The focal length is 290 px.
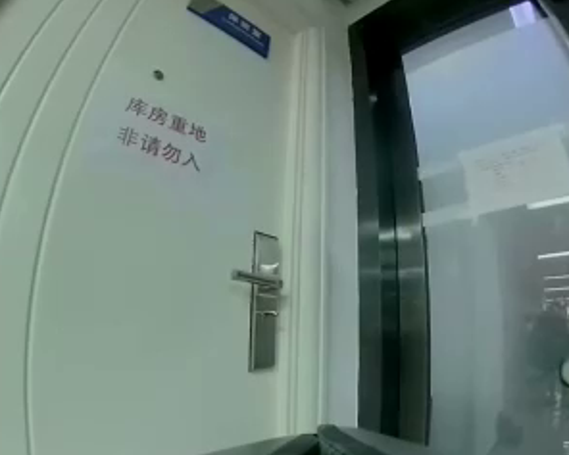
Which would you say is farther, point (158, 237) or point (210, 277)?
point (210, 277)

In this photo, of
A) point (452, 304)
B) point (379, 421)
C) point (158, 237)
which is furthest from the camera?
point (452, 304)

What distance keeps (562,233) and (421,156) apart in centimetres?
58.0

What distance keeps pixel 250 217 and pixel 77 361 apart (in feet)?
1.599

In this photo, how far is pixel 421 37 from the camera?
4.103 feet

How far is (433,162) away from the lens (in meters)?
1.023

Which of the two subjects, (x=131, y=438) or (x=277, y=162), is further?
(x=277, y=162)

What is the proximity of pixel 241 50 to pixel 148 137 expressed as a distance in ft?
1.556

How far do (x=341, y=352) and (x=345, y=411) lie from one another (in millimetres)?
185

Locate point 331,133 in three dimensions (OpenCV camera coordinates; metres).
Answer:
(0.165, -0.345, 1.049)

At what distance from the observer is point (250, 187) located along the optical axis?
762 mm

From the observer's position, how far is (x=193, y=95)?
71.1cm

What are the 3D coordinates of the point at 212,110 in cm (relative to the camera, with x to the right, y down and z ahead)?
(-18.4, -30.2, 74.1)

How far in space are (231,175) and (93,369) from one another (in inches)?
20.32

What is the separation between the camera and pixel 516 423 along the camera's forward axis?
53.8cm

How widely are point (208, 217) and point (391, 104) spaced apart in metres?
1.031

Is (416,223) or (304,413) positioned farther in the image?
(416,223)

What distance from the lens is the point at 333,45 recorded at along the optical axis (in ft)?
4.224

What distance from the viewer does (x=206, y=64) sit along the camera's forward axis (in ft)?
2.514

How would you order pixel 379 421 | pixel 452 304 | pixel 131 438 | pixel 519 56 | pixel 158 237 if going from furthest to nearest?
pixel 519 56
pixel 452 304
pixel 379 421
pixel 158 237
pixel 131 438

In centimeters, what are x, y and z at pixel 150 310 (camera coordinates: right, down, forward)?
(-25.4, 14.6, 50.8)

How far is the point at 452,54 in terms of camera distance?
110.1 centimetres

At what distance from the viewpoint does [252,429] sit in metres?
0.555
